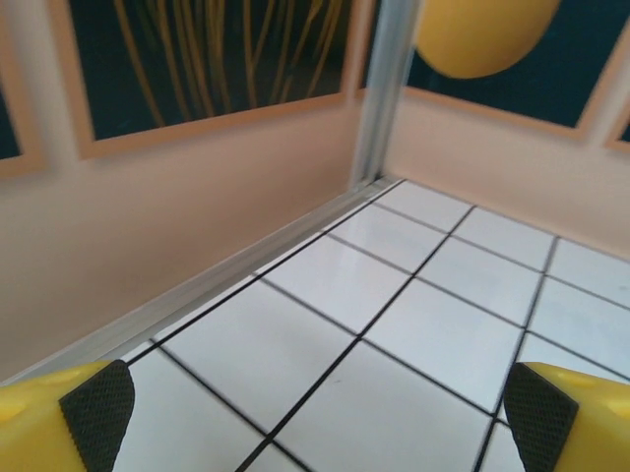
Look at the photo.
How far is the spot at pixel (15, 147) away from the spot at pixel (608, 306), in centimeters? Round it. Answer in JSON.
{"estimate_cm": 47}
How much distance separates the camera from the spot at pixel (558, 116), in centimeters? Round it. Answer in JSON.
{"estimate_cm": 45}
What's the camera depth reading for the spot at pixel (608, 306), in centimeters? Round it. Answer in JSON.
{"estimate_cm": 35}
